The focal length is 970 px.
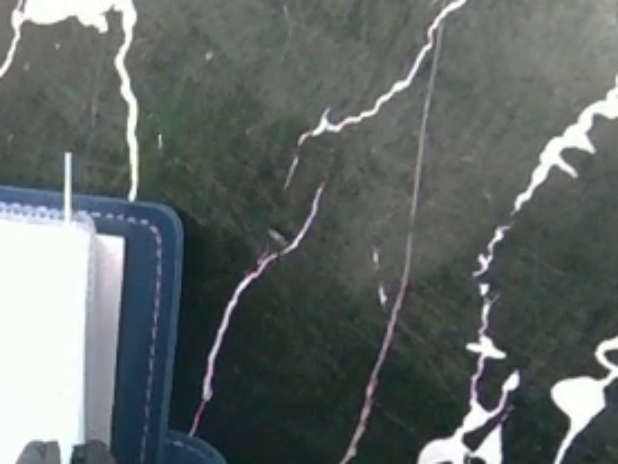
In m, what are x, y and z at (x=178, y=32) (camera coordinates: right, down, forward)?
(-0.024, -0.035, 0.176)

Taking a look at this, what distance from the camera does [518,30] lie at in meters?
0.157

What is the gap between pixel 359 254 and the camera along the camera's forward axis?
0.549ft

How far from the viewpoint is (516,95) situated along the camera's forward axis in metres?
0.158

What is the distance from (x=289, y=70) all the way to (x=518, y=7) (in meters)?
0.036

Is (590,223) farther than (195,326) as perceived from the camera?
No

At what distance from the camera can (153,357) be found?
167 mm

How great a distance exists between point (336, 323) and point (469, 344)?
0.022m

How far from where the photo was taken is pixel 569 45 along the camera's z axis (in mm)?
155

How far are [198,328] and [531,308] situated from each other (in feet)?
0.187

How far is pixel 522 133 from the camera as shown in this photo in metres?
0.158

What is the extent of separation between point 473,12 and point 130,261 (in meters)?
0.066

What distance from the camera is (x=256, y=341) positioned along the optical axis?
17.5 cm

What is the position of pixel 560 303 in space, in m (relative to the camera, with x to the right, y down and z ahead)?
(0.036, 0.011, 0.157)

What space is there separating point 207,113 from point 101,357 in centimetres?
4.7

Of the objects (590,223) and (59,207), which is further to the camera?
(59,207)

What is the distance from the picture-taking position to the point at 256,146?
0.172m

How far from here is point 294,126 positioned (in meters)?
0.170

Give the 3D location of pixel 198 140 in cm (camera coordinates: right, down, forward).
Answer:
(-2.0, -1.6, 17.6)

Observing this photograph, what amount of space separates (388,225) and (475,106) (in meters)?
0.022
